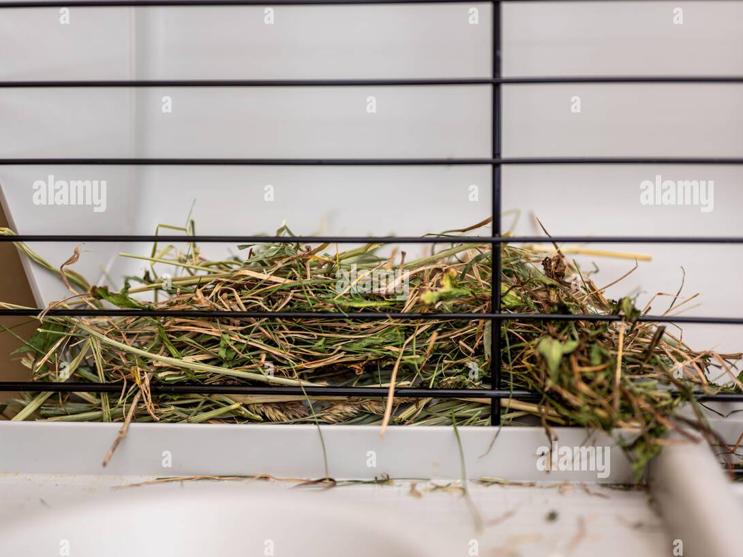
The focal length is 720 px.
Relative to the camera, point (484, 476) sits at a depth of 0.246m.
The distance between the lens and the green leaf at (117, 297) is 0.274m.
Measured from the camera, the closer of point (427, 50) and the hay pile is the hay pile.
